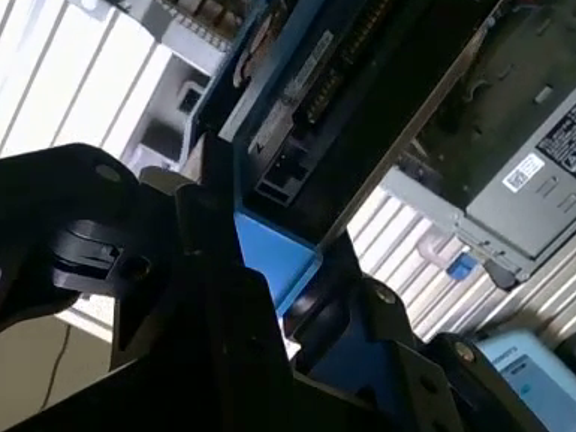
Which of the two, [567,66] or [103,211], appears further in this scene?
[567,66]

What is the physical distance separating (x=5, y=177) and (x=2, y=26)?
0.473 m

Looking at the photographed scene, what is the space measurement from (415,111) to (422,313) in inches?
21.51

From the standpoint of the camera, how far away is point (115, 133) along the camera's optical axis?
537mm

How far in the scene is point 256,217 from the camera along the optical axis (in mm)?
130

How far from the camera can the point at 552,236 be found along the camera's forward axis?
1.348 feet

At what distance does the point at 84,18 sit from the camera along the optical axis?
0.490 metres

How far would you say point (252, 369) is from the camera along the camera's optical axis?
0.251 ft

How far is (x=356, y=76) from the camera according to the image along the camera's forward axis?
12.7 centimetres

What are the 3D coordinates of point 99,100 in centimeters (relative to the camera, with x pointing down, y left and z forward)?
(-10.4, 17.0, 52.3)

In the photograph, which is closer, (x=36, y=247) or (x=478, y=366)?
(x=36, y=247)

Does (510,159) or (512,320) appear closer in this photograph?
(510,159)

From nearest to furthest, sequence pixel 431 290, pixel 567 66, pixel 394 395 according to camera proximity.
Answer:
pixel 394 395
pixel 567 66
pixel 431 290

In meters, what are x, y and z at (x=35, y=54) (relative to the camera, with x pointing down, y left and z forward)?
(-0.141, 0.221, 0.501)

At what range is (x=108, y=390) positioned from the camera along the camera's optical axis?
0.240ft

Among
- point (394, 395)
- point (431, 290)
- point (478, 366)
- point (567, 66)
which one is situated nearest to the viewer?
point (394, 395)

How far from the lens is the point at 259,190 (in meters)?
0.132

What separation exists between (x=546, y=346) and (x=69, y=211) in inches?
25.16

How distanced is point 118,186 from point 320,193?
1.81 inches

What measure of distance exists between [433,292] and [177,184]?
1.801ft

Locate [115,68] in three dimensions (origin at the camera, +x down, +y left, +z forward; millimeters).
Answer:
(-130, 151, 510)

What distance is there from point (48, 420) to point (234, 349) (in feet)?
0.081

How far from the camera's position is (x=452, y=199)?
0.409m
